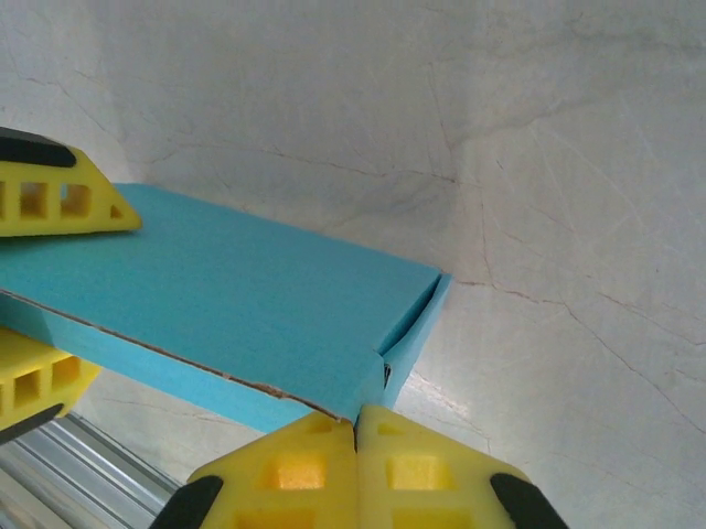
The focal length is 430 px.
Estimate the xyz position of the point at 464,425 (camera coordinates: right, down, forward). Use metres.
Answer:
(0.066, 0.090, 0.243)

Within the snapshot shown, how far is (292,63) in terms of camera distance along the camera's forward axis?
23.2 cm

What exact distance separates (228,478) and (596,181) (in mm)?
203

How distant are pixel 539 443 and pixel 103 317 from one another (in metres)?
0.223

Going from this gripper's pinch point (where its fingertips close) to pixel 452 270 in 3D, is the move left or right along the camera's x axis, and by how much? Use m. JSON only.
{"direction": "right", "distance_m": 0.054}

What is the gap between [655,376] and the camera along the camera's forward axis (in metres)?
0.208

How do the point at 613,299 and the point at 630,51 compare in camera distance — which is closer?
the point at 630,51

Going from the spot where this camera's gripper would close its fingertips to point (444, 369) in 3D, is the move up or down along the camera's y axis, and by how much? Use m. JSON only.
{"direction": "down", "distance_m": 0.023}

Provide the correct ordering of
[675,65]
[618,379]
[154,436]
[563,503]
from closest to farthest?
[675,65]
[618,379]
[563,503]
[154,436]

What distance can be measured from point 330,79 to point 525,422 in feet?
0.691

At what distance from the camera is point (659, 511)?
22.0 cm

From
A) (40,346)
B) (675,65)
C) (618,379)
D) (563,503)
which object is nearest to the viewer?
(40,346)

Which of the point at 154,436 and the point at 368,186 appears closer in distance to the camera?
the point at 368,186

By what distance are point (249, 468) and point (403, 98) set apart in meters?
0.196

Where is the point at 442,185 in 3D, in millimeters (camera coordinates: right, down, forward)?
(48, -41, 221)

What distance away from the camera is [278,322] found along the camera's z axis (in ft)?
0.377

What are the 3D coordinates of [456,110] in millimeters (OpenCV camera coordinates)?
(53, -76, 212)

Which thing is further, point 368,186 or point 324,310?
point 368,186

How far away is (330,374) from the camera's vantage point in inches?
3.81

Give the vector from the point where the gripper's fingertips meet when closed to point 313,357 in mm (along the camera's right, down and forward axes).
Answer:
(-9, -14, 9)

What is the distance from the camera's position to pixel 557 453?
0.230m

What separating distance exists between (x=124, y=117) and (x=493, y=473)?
292 mm

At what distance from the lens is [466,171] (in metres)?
0.216

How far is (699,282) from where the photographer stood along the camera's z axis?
195mm

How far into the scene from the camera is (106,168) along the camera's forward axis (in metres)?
0.284

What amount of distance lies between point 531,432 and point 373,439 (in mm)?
193

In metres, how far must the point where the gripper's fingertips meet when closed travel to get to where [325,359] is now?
0.017
